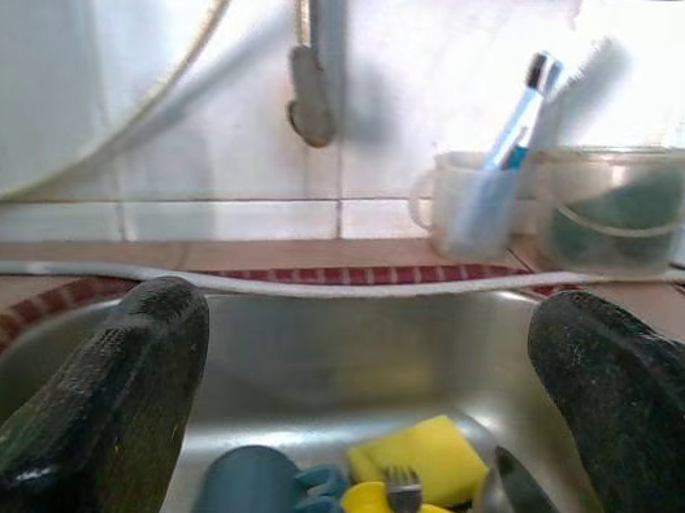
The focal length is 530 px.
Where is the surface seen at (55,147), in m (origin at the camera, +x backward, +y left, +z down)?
(-0.422, 0.233, -0.089)

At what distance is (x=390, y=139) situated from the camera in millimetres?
453

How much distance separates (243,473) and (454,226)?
245mm

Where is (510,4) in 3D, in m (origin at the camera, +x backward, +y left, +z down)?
(-0.422, -0.134, -0.202)

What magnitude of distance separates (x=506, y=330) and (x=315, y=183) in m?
0.202

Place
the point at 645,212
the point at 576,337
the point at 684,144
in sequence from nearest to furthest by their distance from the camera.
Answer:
the point at 576,337 < the point at 645,212 < the point at 684,144

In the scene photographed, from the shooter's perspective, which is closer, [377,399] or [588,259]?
[588,259]

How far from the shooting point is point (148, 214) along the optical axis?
45.2 cm

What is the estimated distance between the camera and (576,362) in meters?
0.089

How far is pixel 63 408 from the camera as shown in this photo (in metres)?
0.060

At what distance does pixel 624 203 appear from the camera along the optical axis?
37.1cm

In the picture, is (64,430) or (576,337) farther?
(576,337)

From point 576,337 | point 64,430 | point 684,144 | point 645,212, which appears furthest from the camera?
point 684,144

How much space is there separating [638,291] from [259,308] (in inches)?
11.33

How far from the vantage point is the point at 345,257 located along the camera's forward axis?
1.459 feet

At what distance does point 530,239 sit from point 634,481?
385mm

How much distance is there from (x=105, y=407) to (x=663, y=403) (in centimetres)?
7.1

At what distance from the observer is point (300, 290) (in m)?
0.394

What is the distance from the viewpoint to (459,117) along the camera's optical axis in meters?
0.452

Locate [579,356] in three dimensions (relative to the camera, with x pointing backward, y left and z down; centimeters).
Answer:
(-8.9, -4.0, 1.7)

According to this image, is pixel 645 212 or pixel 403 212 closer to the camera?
pixel 645 212

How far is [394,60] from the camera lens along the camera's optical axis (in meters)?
0.428

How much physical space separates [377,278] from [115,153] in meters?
0.238
